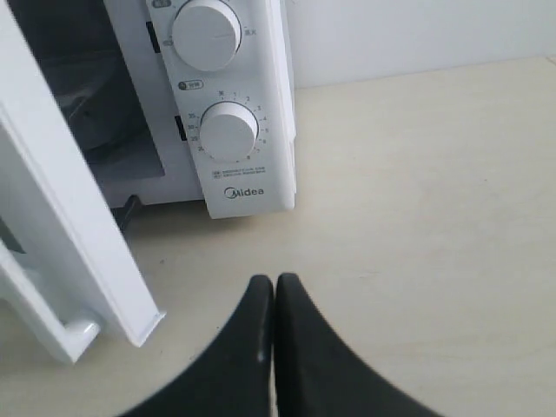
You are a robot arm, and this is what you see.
Measured from the camera, the point at (390, 367) is 10.8 in away.
In camera coordinates, the point at (152, 206) has a depth of 18.0 in.
From the lens, the point at (467, 50) is about 24.3 in away.
The point at (436, 69) sits 25.0 in from the camera.
Comparing how far the point at (160, 307) and the point at (96, 169) are from the camera, the farther is the point at (96, 169).
The image puts the point at (473, 49) at a depth of 24.3 in.
The distance separating the point at (436, 69) and the point at (160, 307) is roughly 20.3 in.
